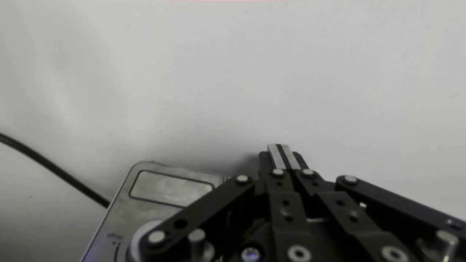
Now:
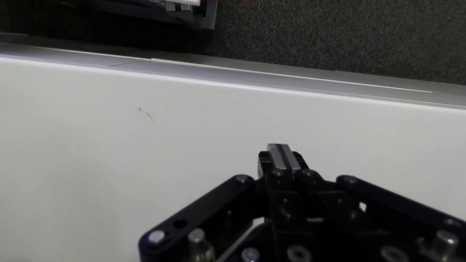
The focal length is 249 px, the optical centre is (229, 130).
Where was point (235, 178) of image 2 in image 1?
on the gripper
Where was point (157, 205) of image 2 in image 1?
[211, 49]
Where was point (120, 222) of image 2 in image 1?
[138, 75]
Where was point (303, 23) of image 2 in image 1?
out of view
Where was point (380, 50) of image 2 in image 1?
out of view
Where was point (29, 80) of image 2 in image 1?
out of view
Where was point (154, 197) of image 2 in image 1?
[208, 31]
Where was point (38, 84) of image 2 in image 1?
out of view
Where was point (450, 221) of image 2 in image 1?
on the gripper
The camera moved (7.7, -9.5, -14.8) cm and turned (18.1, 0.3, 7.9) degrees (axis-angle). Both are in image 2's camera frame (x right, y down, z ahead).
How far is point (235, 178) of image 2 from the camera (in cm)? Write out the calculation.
In image 1: it moves with the camera, so can't triangulate
Estimated depth: about 12.3 cm
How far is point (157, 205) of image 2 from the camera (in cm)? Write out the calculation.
In image 1: (211, 49)
Lens distortion: small
Corrected for the turn = (211, 49) rotated by (-18.1, -0.3, -7.9) degrees = (205, 133)
Parallax in y = 133 - 205 = -72 px
Pixels from centre = 133 - 130 = 3 px
Depth = (focal length * move down - pixels from centre * move ahead) / parallax = (249 * (-9.5) - 3 * (-14.8)) / (-72) = (-2365.5 - (-44.4)) / (-72) = -2321.1 / (-72) = 32.2 cm
